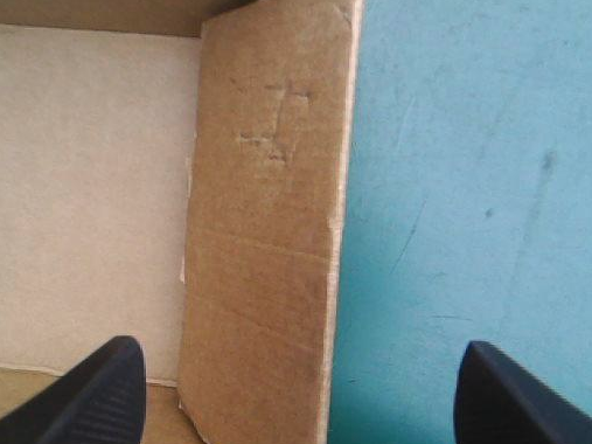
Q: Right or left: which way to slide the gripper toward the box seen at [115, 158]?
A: left
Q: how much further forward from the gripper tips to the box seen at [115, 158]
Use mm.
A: 183 mm
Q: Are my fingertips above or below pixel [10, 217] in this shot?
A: below
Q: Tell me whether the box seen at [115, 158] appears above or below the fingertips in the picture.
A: above
